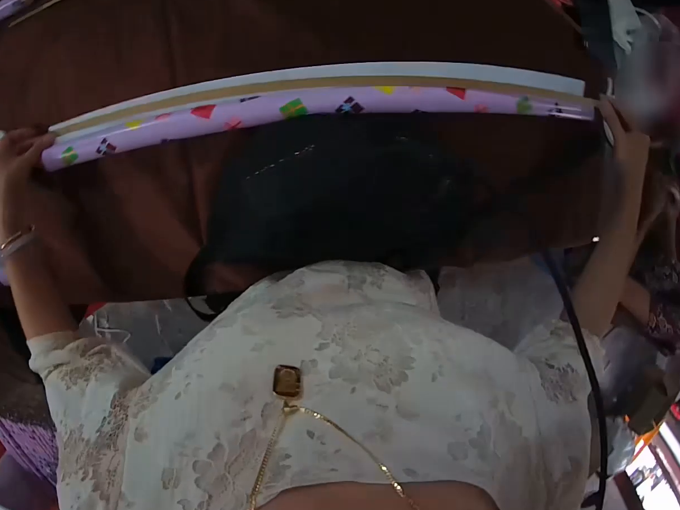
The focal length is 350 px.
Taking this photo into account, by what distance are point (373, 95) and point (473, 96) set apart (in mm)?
114

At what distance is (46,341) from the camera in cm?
26.8

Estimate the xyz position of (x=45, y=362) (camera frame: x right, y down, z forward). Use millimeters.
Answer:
(-314, 125, 260)

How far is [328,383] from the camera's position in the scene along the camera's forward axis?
222 mm

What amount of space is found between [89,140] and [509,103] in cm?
47.5

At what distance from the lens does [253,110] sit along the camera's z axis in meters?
0.305

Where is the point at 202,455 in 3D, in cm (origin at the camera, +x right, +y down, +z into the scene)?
(-7.4, 11.9, 16.4)

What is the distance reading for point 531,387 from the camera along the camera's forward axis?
229mm

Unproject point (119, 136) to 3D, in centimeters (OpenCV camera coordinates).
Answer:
(-22.9, -13.0, 29.5)

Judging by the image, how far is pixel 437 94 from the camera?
321 millimetres

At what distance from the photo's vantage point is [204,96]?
30.2 centimetres

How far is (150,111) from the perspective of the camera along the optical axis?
0.980ft

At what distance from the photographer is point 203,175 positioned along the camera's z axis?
0.346 meters

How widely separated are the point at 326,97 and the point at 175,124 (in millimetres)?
154

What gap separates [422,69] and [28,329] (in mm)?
524

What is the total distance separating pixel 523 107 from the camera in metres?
0.332
